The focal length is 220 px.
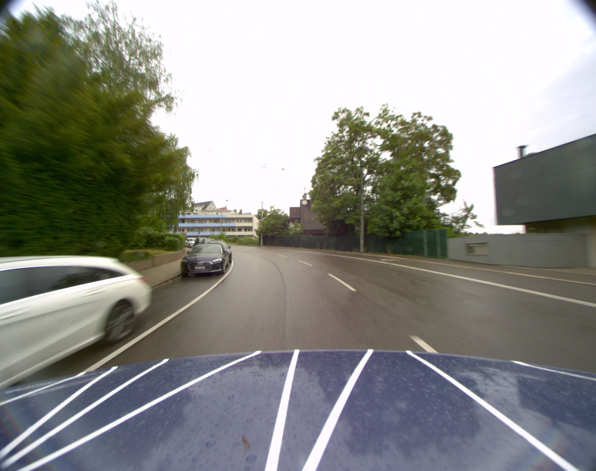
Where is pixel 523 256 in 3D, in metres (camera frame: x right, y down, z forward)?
(10.20, 0.95, 9.90)

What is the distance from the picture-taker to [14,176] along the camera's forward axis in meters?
4.80

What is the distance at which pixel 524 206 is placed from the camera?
11571 millimetres

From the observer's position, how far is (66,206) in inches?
237

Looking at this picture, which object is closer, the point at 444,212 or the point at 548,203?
the point at 548,203

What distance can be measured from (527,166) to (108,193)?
61.9 ft

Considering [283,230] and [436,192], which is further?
[283,230]

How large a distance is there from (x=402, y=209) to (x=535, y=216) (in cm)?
724

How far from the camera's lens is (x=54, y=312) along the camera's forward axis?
2.57 metres

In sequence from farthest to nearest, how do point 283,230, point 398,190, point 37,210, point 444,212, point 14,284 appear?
point 283,230 → point 444,212 → point 398,190 → point 37,210 → point 14,284

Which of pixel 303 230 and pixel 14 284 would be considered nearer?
pixel 14 284

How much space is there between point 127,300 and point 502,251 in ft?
44.7

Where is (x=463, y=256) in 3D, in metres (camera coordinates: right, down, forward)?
(8.75, 1.14, 11.54)

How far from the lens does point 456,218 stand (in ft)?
75.5

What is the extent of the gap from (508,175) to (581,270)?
18.4ft

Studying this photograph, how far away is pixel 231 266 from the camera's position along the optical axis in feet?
44.0

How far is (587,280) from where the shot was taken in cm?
675

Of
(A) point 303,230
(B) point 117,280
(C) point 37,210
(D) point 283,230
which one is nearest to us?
(B) point 117,280

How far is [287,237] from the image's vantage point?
36945 millimetres

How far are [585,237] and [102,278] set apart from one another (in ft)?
57.6

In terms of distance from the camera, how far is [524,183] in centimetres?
1161

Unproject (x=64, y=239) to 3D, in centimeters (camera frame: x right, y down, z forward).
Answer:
(-676, 11, 629)

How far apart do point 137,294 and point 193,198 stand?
34.5 m
